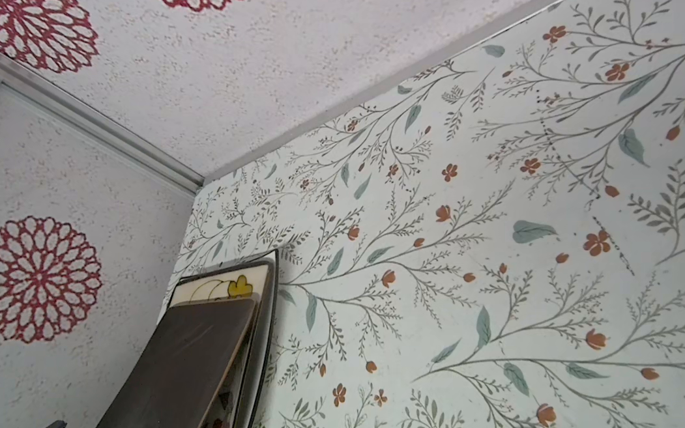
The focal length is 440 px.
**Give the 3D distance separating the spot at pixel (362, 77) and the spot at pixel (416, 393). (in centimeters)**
about 38 cm

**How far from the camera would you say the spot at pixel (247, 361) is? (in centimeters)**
about 44 cm

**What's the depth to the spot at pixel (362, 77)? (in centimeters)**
about 58 cm

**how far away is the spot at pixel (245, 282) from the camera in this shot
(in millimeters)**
about 510 mm

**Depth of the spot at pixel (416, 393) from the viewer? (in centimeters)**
about 34 cm

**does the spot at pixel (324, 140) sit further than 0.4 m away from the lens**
yes

